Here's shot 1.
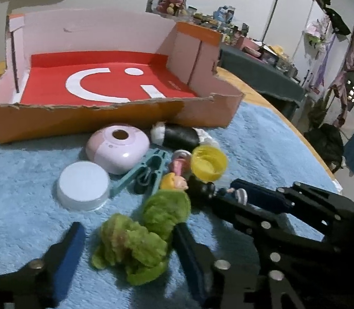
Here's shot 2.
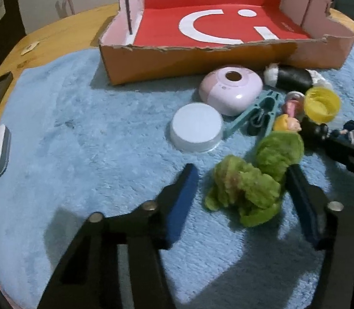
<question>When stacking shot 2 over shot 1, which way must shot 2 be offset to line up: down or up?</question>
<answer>down</answer>
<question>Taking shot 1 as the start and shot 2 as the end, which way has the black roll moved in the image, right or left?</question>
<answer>right</answer>
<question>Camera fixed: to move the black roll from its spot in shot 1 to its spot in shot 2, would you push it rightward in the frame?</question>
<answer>yes</answer>
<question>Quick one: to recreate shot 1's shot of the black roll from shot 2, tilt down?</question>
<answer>no</answer>
